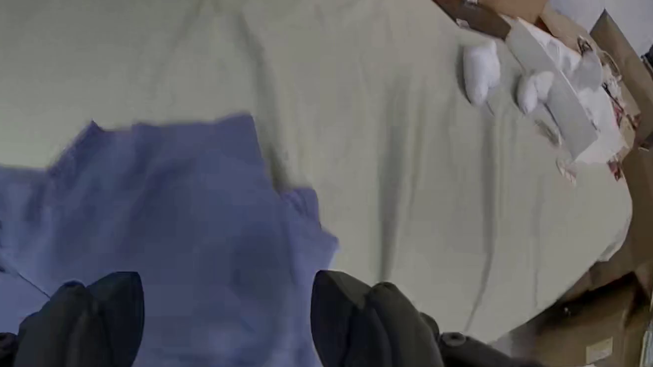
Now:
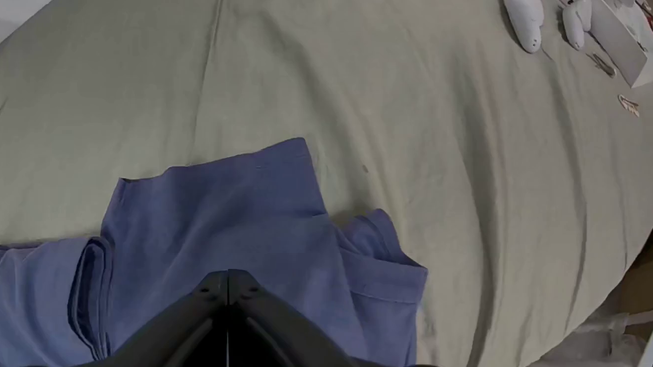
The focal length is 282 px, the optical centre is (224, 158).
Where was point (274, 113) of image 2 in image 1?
[224, 96]
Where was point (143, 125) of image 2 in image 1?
[110, 83]
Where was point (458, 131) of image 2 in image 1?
[379, 145]
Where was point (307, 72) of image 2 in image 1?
[262, 69]
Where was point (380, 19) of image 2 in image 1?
[340, 41]
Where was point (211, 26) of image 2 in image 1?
[192, 12]
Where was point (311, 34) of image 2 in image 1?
[275, 40]
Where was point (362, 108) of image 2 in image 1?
[299, 108]
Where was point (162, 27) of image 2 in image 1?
[148, 2]
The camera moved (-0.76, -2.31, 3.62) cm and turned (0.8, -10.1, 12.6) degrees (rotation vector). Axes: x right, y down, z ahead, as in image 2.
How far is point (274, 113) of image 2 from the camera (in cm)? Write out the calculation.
In image 1: (224, 96)
Lens distortion: small
Without the rotation = (224, 96) rotated by (-0.8, 10.1, -12.6) degrees = (260, 95)
Shift in y = 95 - 113 = -18 px
Pixels from centre = 95 - 158 = -63 px
Depth = (focal length × move down - pixels from centre × move ahead) / shift = (282 × (-2.31) - (-63) × 3.62) / (-18) = (-651.42 - (-228.06)) / (-18) = -423.36 / (-18) = 23.5 cm
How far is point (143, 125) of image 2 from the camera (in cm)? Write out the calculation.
In image 1: (110, 83)
Lens distortion: too large to triangulate
Depth ≈ 28.1 cm
